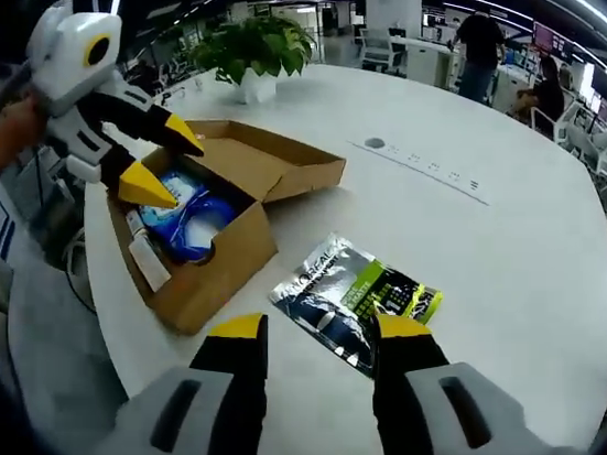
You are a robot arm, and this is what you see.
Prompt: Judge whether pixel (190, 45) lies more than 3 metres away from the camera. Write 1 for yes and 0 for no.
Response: 1

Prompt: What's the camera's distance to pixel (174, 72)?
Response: 4.308 metres

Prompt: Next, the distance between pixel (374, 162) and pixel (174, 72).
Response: 6.506 metres

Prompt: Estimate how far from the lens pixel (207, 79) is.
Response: 1.137 metres

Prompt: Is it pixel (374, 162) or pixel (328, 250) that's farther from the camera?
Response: pixel (374, 162)

